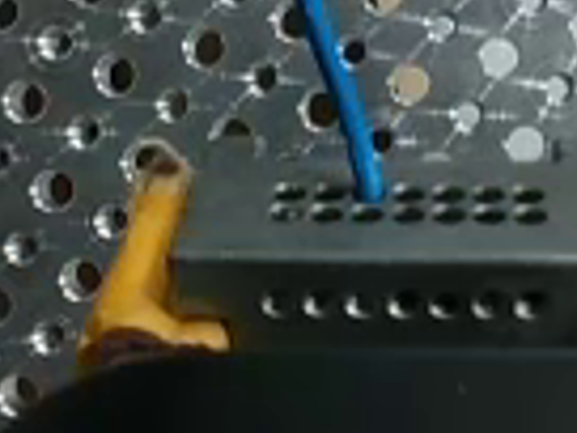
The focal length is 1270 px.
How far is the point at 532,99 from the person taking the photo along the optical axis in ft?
0.910

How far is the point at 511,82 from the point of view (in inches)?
10.92

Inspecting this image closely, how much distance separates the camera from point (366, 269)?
0.363 ft

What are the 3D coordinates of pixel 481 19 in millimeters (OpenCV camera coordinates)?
(42, -43, 277)

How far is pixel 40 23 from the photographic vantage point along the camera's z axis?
28.7 cm

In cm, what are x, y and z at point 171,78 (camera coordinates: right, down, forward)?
(-2.6, -3.1, 28.5)

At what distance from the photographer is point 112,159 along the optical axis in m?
0.289

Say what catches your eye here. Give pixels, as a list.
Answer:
- black connector [392, 244]

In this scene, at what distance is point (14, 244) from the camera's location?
0.965ft

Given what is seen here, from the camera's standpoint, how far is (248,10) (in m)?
0.282

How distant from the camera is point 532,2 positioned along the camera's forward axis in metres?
0.276
